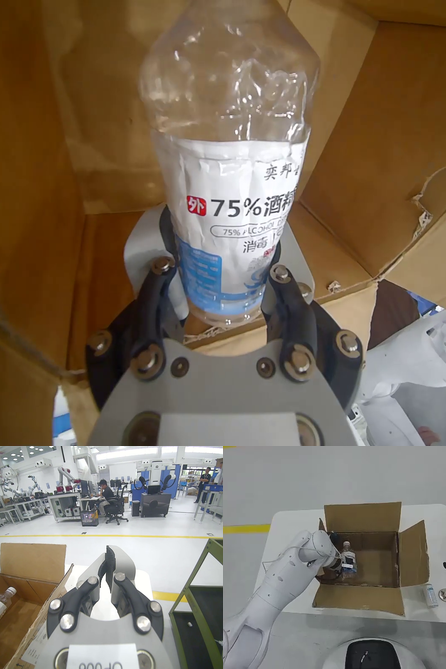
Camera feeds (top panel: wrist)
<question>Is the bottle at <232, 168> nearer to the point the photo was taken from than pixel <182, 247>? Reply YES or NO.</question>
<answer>YES.</answer>
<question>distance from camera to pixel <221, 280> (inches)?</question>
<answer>3.7 in.</answer>
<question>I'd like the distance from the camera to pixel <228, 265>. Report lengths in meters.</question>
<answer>0.088 m.</answer>
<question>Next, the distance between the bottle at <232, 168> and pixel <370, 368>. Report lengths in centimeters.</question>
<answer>61.8 cm.</answer>
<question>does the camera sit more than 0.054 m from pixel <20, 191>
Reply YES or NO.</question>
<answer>YES.</answer>
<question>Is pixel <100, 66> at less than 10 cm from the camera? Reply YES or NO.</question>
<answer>NO.</answer>
